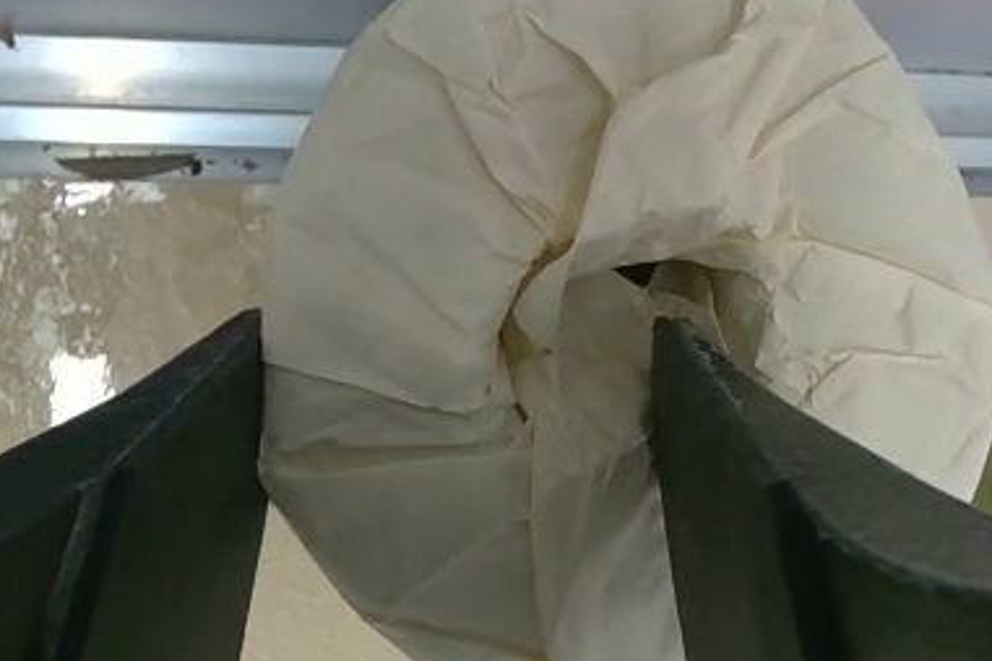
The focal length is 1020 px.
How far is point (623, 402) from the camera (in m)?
0.134
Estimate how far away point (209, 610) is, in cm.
11.1
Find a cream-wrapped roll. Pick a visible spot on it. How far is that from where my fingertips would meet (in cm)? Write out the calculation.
Where the fingertips would meet: pixel (465, 353), depth ≈ 14.8 cm
Cream-wrapped roll: pixel (576, 105), depth ≈ 13.5 cm
Ahead = object depth - fingertip depth = 13.5 - 14.8 = -1.3 cm
Right of the fingertips ≈ 1.5 cm
Down from the fingertips ≈ -3.5 cm
Total distance = √(ahead² + right² + down²) = √((-1.3)² + 1.5² + (-3.5)²) = 4.0 cm
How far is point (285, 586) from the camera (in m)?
0.243
